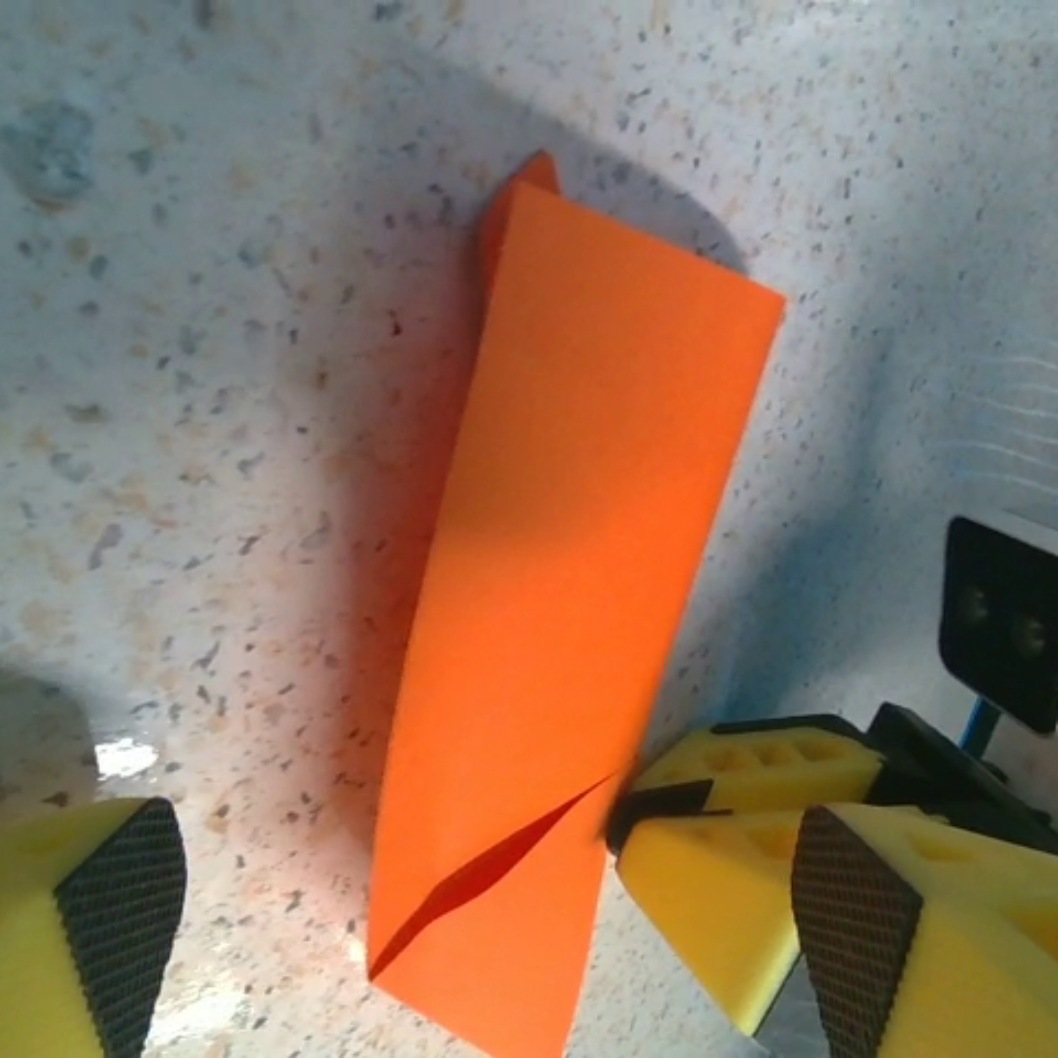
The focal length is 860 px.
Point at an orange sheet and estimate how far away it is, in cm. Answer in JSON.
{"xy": [622, 351], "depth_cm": 12.6}
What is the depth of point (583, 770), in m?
0.162
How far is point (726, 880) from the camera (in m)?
0.167
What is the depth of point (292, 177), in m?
0.090
